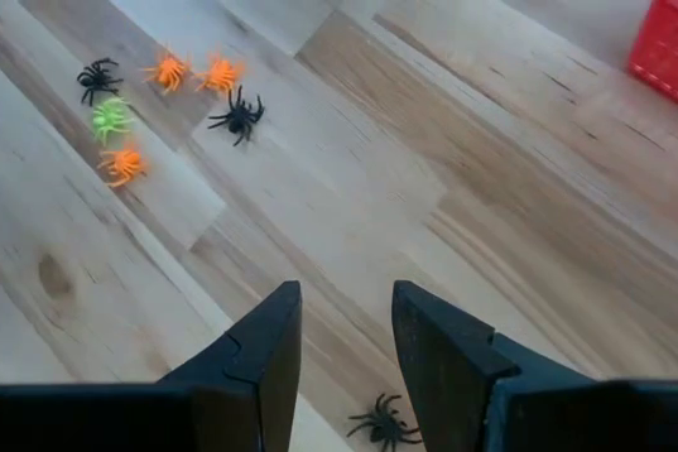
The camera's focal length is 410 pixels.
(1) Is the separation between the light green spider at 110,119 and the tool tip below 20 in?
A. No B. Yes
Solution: B
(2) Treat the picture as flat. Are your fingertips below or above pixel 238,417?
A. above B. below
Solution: A
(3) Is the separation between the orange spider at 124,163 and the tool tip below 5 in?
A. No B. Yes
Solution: A
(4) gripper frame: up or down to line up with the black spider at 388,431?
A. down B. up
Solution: A
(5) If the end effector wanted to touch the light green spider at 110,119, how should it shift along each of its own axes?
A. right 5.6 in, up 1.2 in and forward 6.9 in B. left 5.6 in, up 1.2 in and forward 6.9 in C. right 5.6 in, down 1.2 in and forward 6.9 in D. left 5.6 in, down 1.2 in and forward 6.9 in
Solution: B
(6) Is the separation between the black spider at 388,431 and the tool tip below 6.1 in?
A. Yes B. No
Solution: A
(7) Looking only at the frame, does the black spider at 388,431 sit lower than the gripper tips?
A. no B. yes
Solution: B
